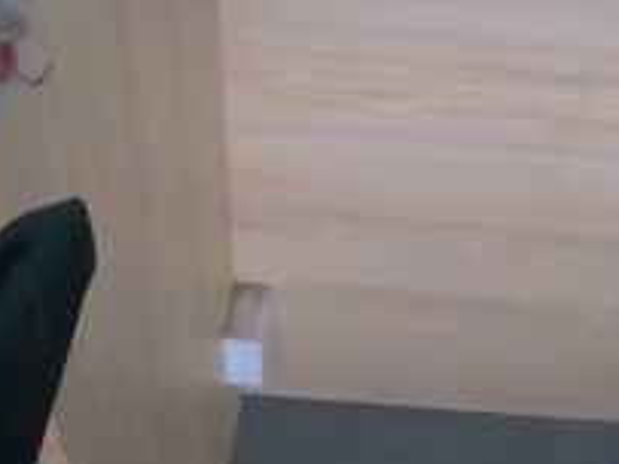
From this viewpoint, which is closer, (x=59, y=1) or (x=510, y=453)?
(x=59, y=1)

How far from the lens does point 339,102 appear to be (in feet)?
3.165

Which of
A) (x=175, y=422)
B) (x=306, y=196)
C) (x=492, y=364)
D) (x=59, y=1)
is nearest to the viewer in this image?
(x=59, y=1)

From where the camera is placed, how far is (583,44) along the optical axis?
35.27 inches

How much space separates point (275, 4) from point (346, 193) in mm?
221

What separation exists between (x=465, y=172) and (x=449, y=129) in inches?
2.11

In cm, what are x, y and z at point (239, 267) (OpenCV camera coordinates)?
(-7.3, 4.1, 112.8)

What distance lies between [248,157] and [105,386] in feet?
1.444

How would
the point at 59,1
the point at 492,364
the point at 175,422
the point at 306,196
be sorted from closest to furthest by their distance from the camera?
the point at 59,1, the point at 175,422, the point at 306,196, the point at 492,364

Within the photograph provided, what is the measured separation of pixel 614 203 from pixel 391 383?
1.229 ft

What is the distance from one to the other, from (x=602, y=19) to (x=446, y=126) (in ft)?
0.580

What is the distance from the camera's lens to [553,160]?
0.987 m

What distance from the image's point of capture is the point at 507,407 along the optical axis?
125.9cm

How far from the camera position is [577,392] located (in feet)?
4.029

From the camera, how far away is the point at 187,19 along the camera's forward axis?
0.777 meters

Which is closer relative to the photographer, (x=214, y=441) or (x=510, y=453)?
(x=214, y=441)

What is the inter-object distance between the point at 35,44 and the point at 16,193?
6.6 cm

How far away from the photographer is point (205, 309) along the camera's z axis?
38.36 inches

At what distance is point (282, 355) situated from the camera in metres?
1.227

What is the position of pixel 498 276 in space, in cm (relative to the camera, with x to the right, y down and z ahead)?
(20.7, 5.0, 110.3)

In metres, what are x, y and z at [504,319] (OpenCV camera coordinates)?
(0.224, 0.101, 1.150)

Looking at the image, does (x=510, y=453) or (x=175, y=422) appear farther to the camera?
(x=510, y=453)

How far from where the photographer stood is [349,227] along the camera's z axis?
3.527 feet
